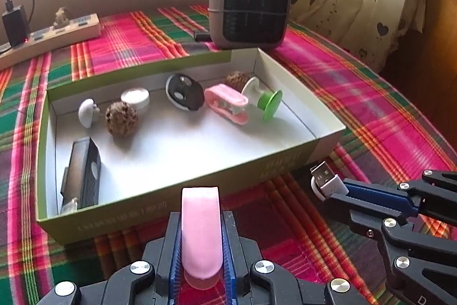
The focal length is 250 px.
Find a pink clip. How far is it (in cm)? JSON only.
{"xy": [223, 99], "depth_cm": 22.2}
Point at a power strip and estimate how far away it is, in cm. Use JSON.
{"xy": [82, 28], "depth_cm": 34.5}
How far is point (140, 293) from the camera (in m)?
0.071
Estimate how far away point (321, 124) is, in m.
0.215
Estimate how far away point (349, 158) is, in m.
0.214
